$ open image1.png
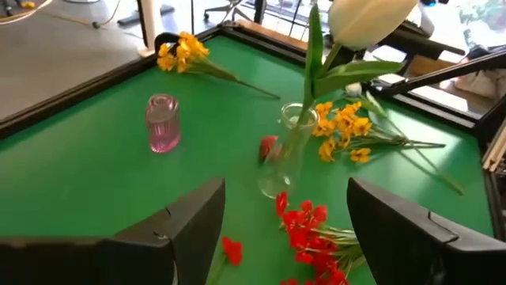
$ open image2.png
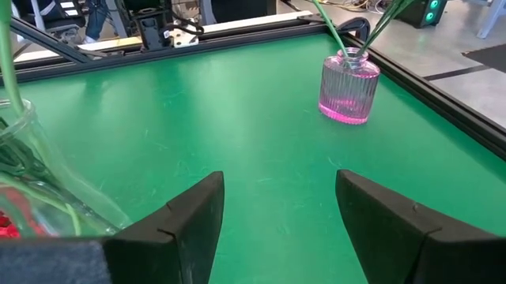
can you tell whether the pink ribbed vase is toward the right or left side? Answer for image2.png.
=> right
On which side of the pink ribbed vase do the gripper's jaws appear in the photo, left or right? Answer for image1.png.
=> right
